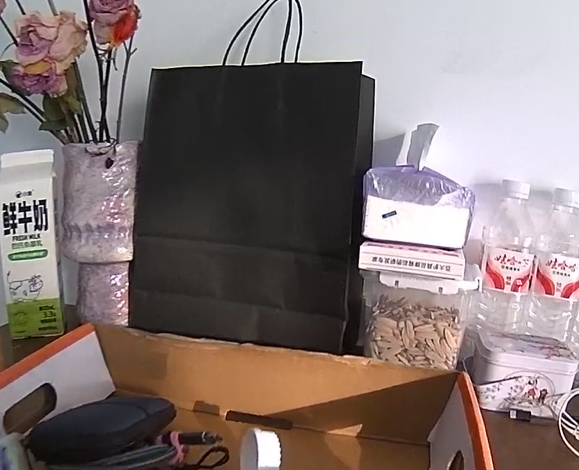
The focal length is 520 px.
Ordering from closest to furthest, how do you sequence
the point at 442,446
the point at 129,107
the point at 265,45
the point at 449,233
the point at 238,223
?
the point at 442,446 → the point at 449,233 → the point at 238,223 → the point at 265,45 → the point at 129,107

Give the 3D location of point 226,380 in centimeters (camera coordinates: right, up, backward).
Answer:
(-5.3, -12.1, -42.0)

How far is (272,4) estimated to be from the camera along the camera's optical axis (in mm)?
610

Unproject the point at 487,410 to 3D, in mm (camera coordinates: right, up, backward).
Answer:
(198, -166, -464)

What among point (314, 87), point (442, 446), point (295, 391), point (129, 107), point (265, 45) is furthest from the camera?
point (129, 107)

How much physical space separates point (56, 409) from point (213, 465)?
0.452ft

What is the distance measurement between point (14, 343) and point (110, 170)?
0.799 ft

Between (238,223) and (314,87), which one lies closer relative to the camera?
(314,87)

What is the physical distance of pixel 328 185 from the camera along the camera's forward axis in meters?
0.517

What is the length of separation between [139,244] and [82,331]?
18.6 centimetres

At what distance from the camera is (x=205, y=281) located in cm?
57.3

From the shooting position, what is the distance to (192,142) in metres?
0.567

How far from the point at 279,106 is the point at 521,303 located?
33.7cm

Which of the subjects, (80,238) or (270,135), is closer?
(270,135)

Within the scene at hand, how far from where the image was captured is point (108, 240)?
0.598 metres

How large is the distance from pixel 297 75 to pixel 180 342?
0.292m

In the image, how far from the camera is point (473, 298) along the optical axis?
0.537 meters

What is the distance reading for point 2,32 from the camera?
0.747 m

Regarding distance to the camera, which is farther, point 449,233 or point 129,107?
point 129,107

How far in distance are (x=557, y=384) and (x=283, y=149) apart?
364mm

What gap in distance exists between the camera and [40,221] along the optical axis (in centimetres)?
57.8

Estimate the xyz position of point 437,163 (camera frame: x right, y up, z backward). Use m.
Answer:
(0.170, 0.088, -0.589)

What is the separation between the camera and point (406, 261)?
0.461 meters
